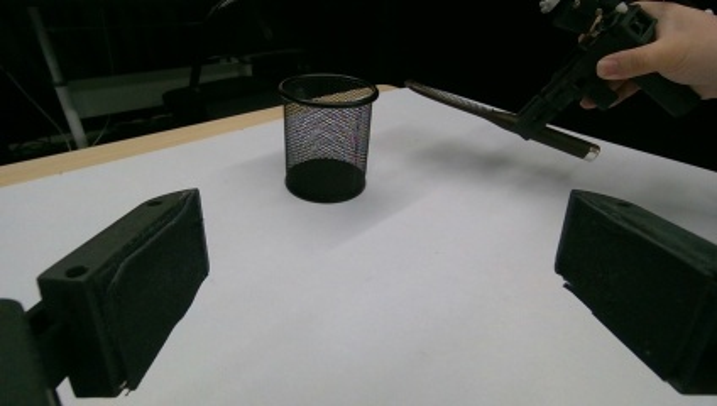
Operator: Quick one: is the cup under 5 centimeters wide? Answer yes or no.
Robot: No.
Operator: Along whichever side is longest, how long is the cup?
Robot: 12.8 centimeters.
